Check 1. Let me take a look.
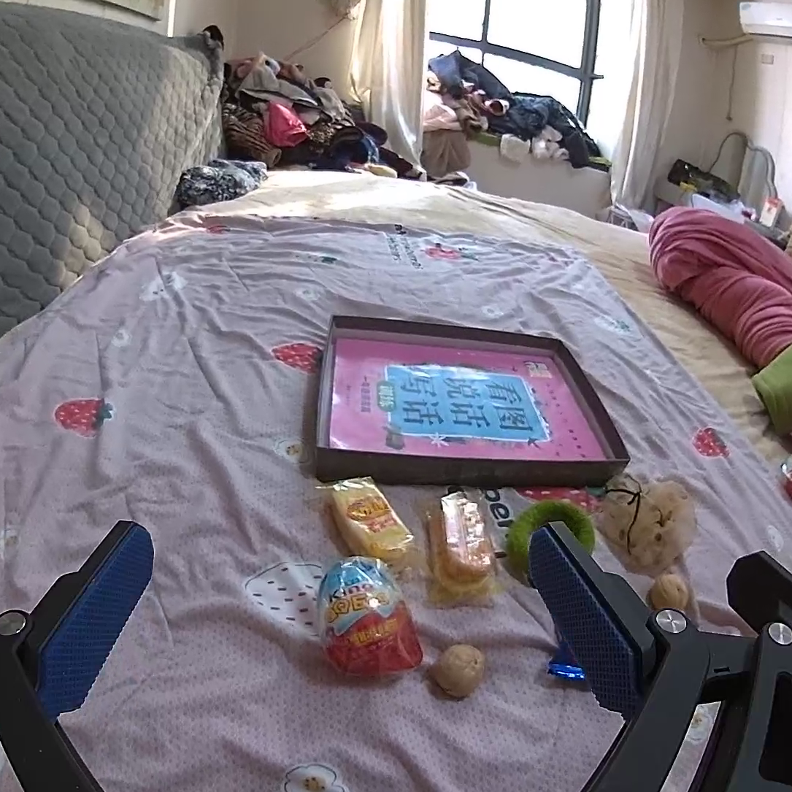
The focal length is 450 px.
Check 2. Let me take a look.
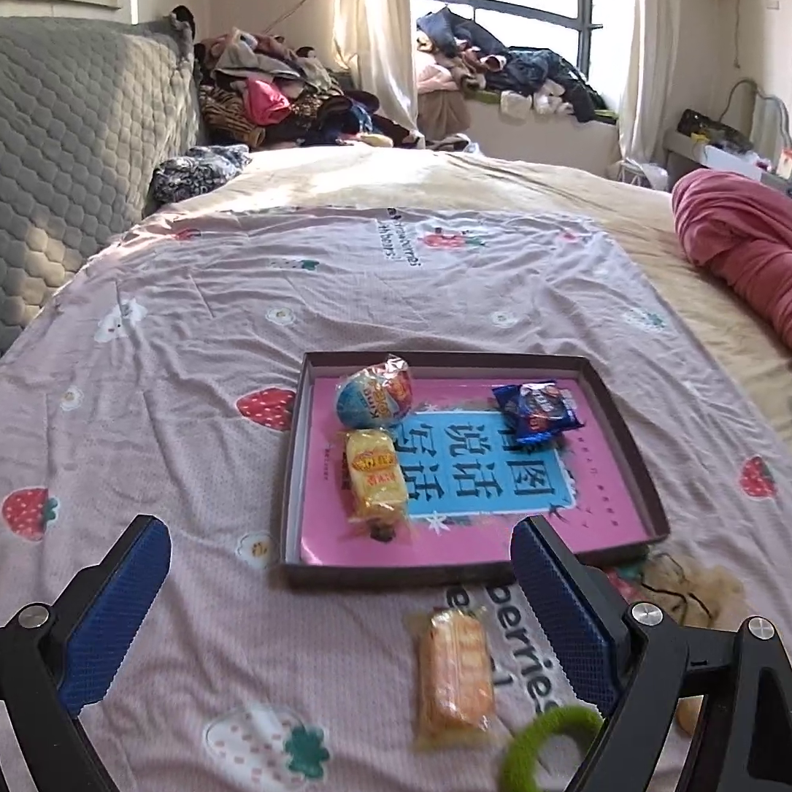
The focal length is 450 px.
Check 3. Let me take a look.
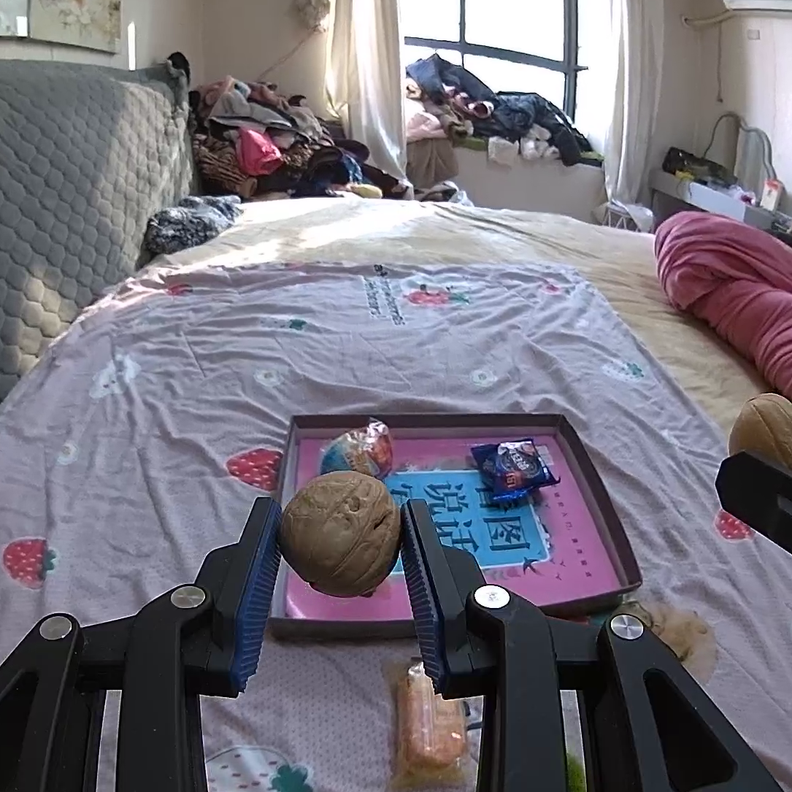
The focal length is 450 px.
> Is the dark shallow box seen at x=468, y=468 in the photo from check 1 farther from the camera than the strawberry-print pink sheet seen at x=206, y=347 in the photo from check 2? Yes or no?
No
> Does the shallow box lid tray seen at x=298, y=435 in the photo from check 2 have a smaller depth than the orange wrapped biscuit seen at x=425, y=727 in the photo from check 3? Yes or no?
No
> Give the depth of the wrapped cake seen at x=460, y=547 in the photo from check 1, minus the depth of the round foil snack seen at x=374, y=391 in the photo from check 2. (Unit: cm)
-8.5 cm
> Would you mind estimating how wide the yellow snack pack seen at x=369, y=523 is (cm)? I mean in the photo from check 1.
4.4 cm
